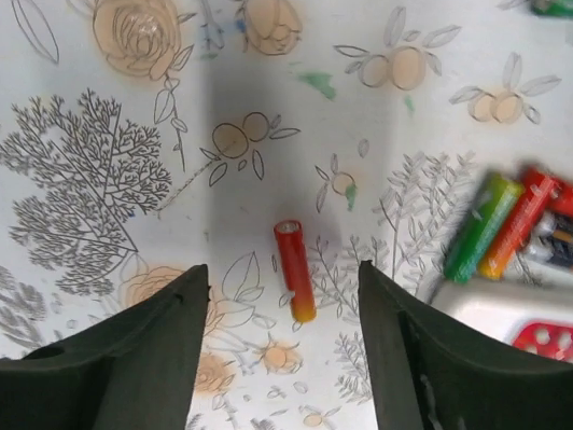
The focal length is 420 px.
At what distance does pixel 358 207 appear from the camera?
0.155 m

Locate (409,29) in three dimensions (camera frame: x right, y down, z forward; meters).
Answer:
(0.037, -0.055, 0.126)

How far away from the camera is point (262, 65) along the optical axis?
131 millimetres

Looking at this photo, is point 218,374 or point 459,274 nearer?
point 459,274

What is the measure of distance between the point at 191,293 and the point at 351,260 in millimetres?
69

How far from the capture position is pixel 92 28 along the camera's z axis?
0.126 metres

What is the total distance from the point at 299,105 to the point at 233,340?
0.108 meters

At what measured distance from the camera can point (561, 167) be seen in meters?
0.147

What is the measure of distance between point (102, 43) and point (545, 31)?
13.3cm

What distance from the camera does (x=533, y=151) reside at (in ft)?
0.472

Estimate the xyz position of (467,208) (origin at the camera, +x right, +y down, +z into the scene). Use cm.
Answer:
(6.7, -0.2, 15.5)

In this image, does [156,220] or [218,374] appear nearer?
[156,220]

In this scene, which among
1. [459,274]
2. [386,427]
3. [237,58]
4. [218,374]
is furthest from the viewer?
[218,374]

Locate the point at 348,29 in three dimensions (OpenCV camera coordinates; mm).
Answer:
(18, -55, 126)

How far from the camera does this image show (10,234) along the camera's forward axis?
16.1 centimetres

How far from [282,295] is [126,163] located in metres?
0.079

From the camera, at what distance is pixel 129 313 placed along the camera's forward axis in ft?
0.322

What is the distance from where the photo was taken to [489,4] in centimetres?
12.2

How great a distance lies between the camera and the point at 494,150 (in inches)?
5.66

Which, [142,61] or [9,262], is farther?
[9,262]

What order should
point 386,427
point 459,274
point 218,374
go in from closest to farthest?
point 386,427
point 459,274
point 218,374

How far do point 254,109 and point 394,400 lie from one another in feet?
0.308

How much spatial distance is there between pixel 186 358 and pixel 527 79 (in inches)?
5.24
